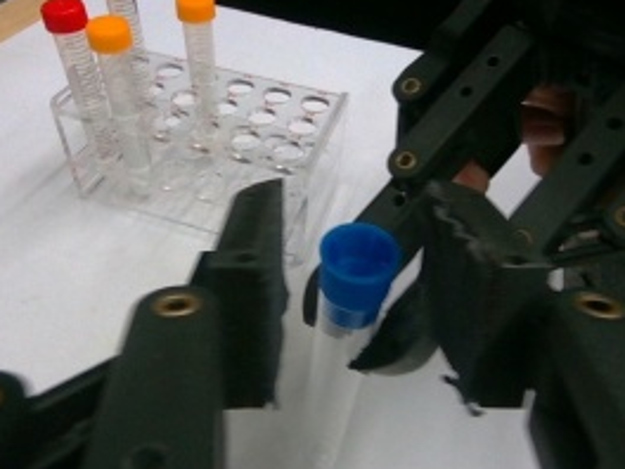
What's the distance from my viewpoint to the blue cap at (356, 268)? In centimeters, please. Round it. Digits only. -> 11
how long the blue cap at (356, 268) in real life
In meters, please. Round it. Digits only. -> 0.02
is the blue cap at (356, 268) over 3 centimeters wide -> no
